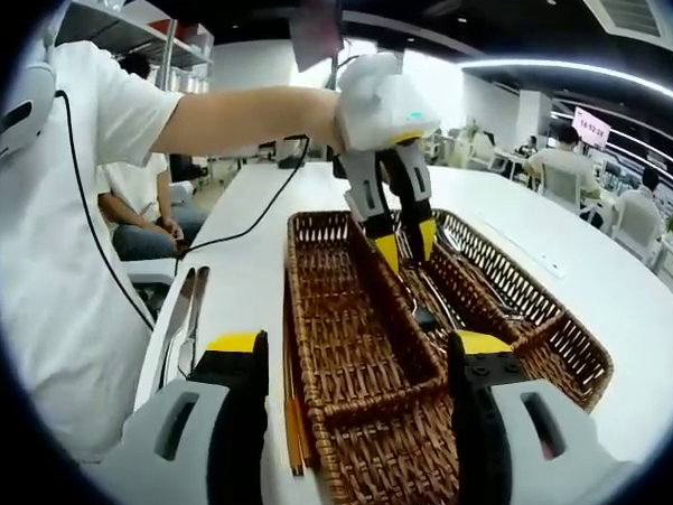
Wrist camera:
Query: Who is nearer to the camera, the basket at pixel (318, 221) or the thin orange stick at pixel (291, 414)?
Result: thin orange stick
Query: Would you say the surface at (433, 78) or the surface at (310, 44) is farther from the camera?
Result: surface at (433, 78)
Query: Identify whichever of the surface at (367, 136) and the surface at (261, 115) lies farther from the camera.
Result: surface at (261, 115)
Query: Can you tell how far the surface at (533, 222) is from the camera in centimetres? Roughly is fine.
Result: 49
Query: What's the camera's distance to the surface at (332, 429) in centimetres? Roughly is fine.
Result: 13
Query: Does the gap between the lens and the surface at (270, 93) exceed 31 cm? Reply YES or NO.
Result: NO.
